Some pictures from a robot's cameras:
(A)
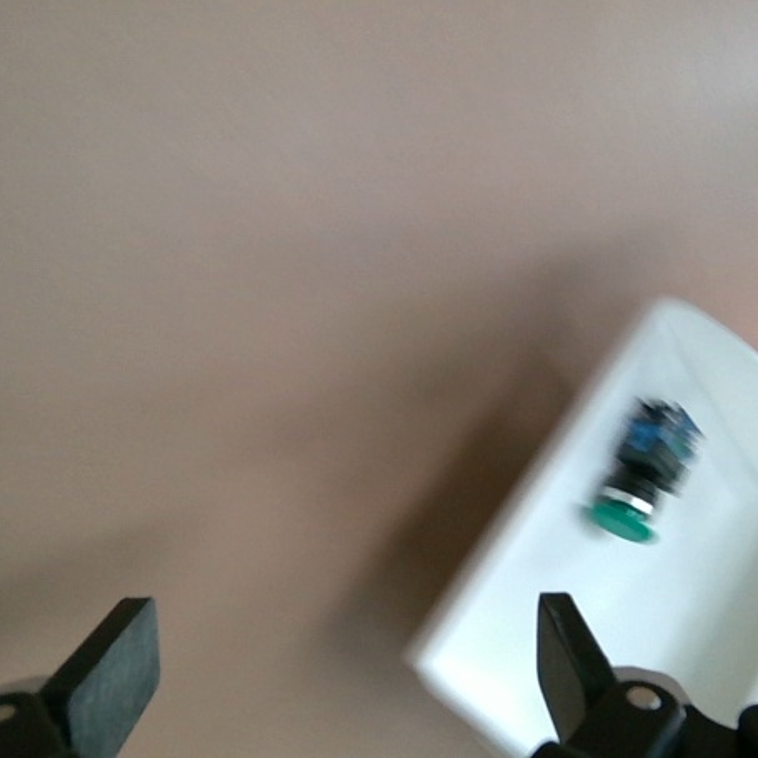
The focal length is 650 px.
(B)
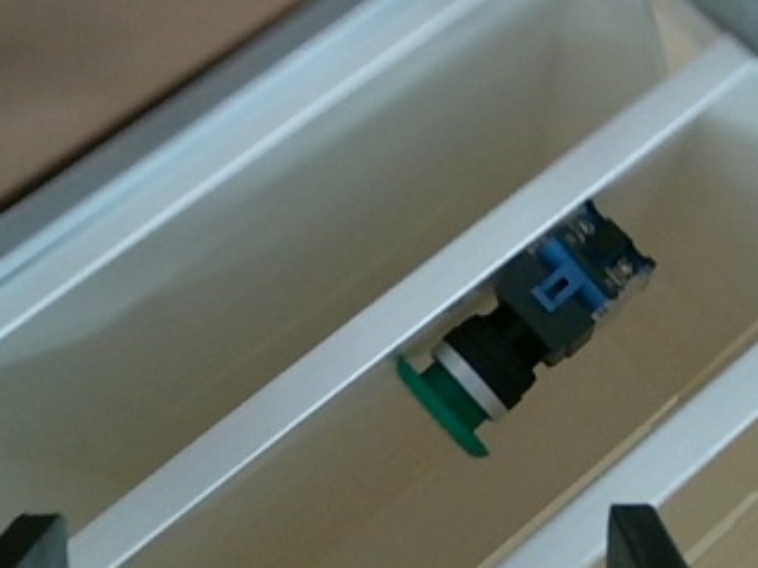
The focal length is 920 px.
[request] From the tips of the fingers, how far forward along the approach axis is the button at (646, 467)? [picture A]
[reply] Roughly 200 mm ahead of the tips.
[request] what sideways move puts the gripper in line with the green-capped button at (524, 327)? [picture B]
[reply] Roughly 46 mm to the right for the green-capped button at (524, 327).
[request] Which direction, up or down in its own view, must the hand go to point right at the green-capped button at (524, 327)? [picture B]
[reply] Looks like up.
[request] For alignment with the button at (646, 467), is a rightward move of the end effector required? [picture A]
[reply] Yes.
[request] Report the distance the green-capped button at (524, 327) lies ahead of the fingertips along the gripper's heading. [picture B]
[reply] The green-capped button at (524, 327) is 102 mm ahead.
